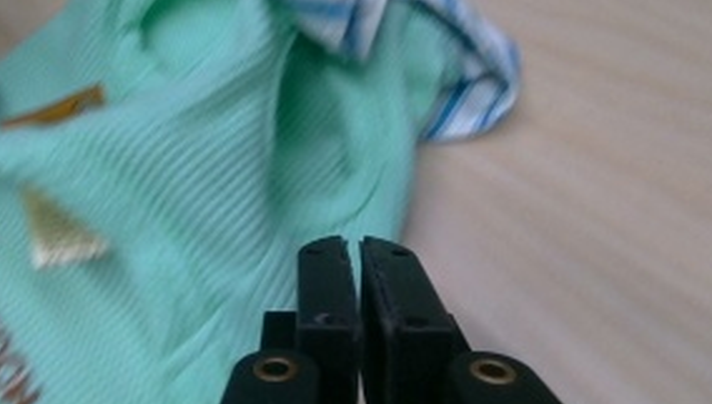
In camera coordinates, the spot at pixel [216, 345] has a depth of 10 centimeters.
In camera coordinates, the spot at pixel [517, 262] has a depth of 15 centimeters.
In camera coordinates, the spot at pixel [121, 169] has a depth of 11 centimeters.
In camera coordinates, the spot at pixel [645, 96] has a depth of 18 centimeters.
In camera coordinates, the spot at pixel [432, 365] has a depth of 7 centimeters.
